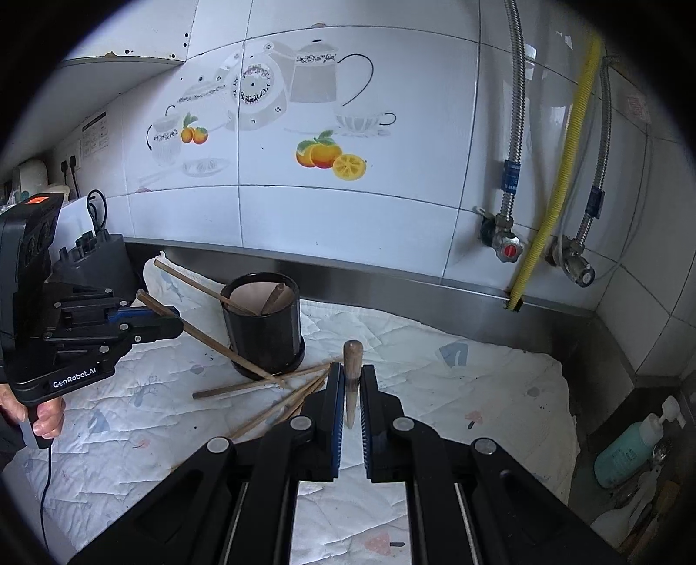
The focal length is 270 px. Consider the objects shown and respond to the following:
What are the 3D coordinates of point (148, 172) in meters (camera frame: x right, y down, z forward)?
(-0.399, -0.254, 0.374)

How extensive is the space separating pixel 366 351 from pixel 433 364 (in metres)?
0.104

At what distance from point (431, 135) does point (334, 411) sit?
335 mm

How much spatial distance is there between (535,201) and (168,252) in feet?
2.074

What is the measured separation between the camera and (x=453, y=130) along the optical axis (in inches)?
10.71

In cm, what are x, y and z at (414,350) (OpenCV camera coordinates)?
(9.6, 7.4, 38.4)

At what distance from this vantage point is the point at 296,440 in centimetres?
7.1

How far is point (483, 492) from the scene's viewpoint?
1.96 inches

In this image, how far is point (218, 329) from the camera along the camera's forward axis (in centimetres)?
41.2

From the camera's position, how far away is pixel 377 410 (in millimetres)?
88

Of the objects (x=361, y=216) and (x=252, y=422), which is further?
(x=361, y=216)

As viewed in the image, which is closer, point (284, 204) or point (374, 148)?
point (374, 148)

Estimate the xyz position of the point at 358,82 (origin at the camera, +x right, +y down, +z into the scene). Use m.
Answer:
(0.011, -0.281, 0.260)

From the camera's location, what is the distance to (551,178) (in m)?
0.264

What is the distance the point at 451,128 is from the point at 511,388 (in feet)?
1.228

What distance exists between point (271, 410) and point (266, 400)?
0.066 feet

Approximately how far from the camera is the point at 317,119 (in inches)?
11.69

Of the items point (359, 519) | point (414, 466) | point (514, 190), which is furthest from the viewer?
point (514, 190)

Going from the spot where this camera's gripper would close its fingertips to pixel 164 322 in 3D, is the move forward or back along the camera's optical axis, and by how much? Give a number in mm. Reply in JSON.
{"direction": "forward", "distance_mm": 31}

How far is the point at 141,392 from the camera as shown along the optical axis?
11.10 inches

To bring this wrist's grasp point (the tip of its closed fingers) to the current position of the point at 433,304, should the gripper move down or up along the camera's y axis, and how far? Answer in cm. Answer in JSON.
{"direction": "up", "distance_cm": 3.1}

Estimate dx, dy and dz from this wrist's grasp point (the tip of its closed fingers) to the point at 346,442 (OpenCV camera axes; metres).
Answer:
(-0.005, 0.128, 0.150)

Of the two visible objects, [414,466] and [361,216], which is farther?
[361,216]

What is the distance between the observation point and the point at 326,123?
0.979ft

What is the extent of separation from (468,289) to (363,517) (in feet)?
1.065

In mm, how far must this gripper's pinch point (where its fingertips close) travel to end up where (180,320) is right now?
136

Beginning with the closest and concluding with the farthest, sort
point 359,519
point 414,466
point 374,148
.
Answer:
point 414,466 < point 359,519 < point 374,148
